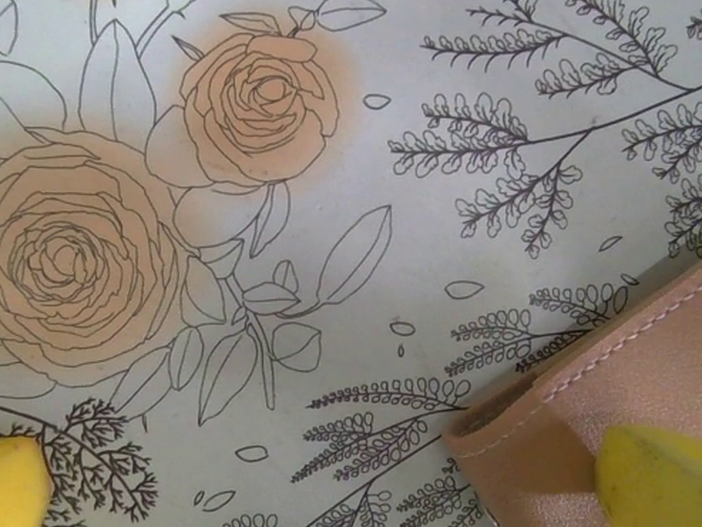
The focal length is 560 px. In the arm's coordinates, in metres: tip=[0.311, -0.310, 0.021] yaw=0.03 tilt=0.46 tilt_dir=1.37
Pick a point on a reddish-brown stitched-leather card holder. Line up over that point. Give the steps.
Reddish-brown stitched-leather card holder: pixel (675, 365)
Going straight down, the gripper lands at: (315, 448)
Gap right in the image ~ 0.061 m
Gap up in the image ~ 0.014 m
Image right, in the arm's axes = (cos(yaw), sin(yaw)) = (cos(0.03), sin(0.03)) = (1.000, 0.030)
Image up, in the arm's axes = (-sin(yaw), cos(yaw)) = (-0.030, 1.000)
Move = gap right * image right + gap up * image up = 0.061 * (1.000, 0.030) + 0.014 * (-0.030, 1.000) = (0.061, 0.016) m
New position = tip + move = (0.311, -0.310) + (0.061, 0.016) = (0.372, -0.294) m
Distance to move = sqrt(0.061**2 + 0.016**2) = 0.063 m
Lined up before the move (within 0.02 m)? 0.063 >= 0.02, so no
